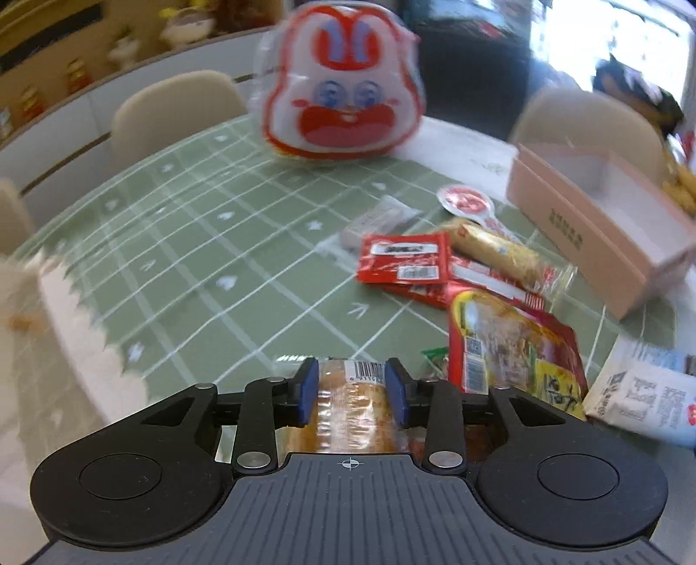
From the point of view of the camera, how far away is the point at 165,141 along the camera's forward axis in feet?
2.269

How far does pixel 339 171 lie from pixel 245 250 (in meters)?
0.166

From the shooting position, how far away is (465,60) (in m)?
1.569

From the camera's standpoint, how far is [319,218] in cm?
31.7

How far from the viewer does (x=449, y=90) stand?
1.804 m

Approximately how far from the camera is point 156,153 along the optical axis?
0.405 metres

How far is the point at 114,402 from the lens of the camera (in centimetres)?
17.7

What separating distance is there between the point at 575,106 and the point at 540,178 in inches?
20.60

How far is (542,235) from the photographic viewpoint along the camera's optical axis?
11.53 inches

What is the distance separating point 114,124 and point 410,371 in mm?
912

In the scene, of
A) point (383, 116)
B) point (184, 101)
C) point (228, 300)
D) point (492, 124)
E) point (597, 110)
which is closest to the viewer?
point (228, 300)

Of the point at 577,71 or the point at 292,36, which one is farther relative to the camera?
the point at 577,71

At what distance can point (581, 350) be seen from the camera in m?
0.200

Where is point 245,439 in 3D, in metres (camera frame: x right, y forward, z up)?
(-0.024, 0.066, -0.034)

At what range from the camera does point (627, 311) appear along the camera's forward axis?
0.203 metres

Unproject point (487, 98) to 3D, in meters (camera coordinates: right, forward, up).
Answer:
(0.871, 1.655, 1.197)

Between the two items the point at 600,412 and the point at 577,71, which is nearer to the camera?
the point at 600,412

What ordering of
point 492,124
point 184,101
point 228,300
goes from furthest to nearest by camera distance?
point 492,124 > point 184,101 > point 228,300

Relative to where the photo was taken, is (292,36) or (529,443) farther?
(292,36)

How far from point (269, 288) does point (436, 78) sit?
2195 millimetres

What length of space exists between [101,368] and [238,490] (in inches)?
9.10

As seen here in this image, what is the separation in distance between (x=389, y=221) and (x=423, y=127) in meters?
0.278

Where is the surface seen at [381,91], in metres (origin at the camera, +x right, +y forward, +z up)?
(0.040, 0.339, 0.236)
